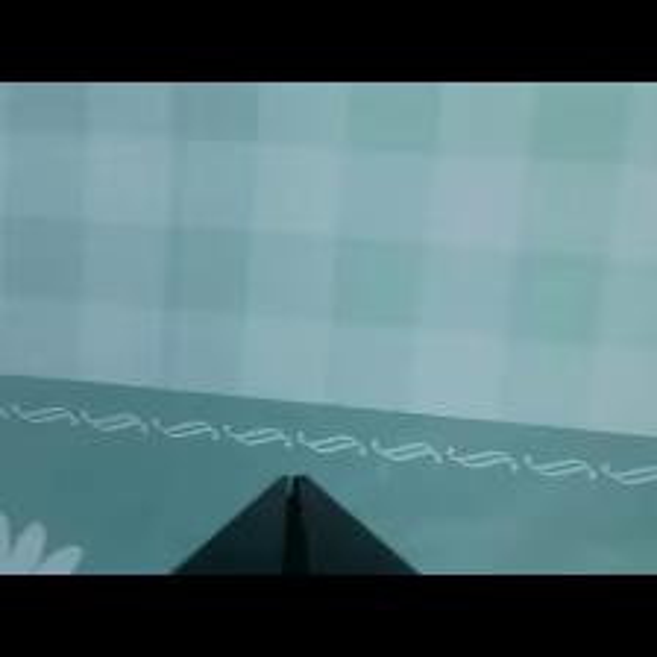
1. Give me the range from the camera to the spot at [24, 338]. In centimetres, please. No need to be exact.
Approximately 35 cm
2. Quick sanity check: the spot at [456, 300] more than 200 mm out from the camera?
Yes
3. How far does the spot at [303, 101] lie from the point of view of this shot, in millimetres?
Approximately 319 mm
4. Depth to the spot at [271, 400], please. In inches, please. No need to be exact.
Approximately 13 in
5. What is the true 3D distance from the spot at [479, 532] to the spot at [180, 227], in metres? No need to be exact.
Approximately 0.21 m
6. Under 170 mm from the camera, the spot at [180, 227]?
No
